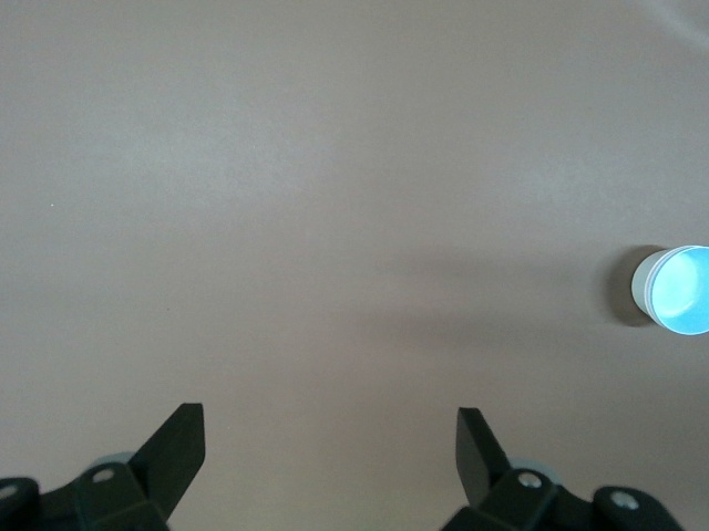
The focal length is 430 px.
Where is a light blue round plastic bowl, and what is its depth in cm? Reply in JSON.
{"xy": [672, 293], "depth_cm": 58.7}
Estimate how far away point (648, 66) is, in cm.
57.5
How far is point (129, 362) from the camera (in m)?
0.611
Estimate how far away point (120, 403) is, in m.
0.619
